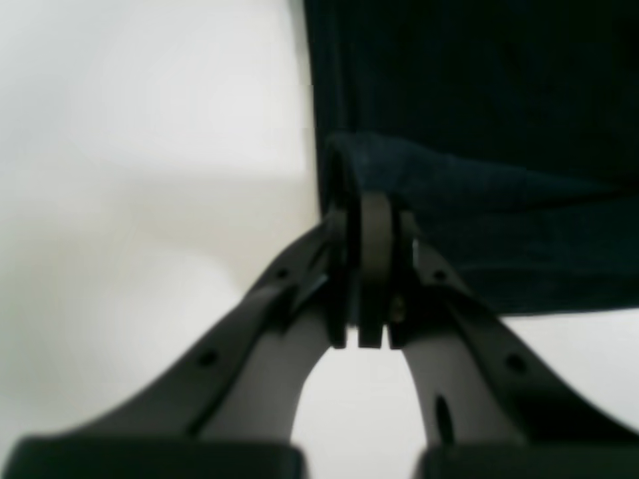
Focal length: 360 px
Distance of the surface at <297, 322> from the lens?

8.1 cm.

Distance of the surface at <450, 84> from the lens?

18.4 cm.

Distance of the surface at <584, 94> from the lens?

17.8 cm.

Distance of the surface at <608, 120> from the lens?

17.5 cm.

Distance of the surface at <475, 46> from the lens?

18.4 cm.

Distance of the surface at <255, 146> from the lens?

20.0 cm.

